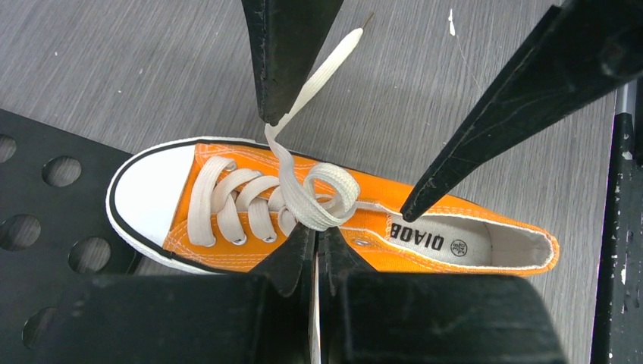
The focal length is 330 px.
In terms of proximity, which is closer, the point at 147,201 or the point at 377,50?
the point at 147,201

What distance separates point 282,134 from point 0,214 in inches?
7.18

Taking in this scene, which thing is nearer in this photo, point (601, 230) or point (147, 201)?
point (147, 201)

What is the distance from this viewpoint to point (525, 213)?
0.246m

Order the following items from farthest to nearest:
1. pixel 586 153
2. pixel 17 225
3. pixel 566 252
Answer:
pixel 586 153 > pixel 566 252 > pixel 17 225

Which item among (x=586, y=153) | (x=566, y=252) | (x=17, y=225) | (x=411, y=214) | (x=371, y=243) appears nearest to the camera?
(x=411, y=214)

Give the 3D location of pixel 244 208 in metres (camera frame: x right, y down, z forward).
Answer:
(-0.042, 0.014, 0.179)

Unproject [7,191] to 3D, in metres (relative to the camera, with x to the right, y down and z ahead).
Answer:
(-0.197, 0.005, 0.204)

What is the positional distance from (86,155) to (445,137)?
259mm

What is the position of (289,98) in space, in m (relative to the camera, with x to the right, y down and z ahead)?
(-0.013, -0.033, 0.130)

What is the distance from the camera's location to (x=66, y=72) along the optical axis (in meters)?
0.241

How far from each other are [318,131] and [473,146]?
17.2 cm

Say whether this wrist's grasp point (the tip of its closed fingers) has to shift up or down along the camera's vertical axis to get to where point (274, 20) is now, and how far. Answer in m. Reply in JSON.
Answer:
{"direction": "up", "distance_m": 0.066}

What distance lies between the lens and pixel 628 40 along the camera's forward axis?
0.053 metres

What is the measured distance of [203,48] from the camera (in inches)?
10.06

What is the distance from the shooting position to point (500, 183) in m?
0.249

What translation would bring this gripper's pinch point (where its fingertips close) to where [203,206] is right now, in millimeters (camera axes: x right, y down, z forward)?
(-58, -6, 20)

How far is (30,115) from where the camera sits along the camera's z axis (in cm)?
23.2

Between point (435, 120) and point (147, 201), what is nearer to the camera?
point (147, 201)

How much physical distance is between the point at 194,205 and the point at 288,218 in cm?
4.9

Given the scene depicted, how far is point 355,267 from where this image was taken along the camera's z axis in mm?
88

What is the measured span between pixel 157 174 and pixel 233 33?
138 millimetres

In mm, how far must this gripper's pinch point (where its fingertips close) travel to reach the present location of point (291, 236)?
32

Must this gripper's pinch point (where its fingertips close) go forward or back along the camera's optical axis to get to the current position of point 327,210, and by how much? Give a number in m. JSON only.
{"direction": "back", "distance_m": 0.028}

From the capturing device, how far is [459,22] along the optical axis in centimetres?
28.1

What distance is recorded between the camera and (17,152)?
0.698ft

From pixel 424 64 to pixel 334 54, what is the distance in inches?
2.92
